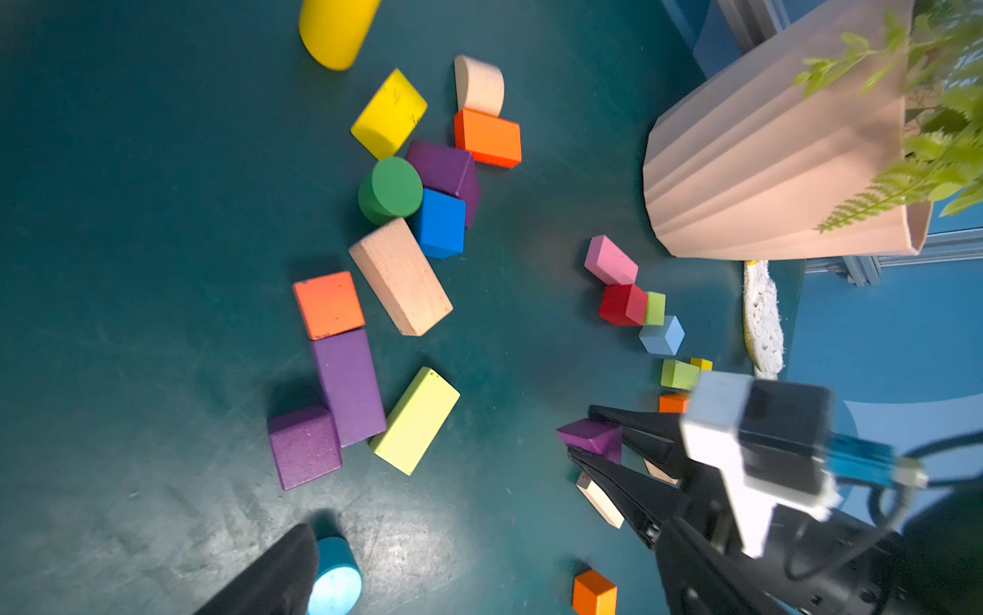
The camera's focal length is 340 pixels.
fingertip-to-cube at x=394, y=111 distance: 21.3 cm
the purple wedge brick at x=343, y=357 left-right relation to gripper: Left
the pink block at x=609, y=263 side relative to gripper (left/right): Right
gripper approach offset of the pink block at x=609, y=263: 25.0 cm
